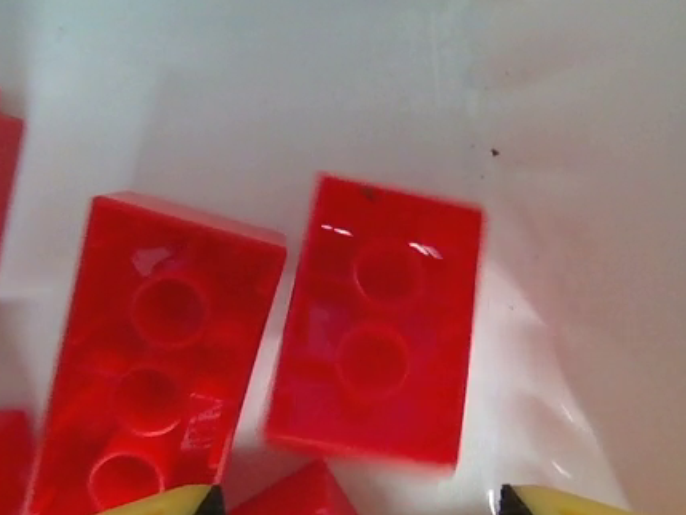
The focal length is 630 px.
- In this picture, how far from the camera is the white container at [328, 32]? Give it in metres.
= 0.120
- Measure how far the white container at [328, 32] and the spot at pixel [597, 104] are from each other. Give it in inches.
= 2.2
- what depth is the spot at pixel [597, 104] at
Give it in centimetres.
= 12.5
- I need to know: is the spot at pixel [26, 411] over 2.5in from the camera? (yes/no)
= yes
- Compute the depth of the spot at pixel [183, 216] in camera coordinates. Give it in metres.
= 0.105
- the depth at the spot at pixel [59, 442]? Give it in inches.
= 4.2
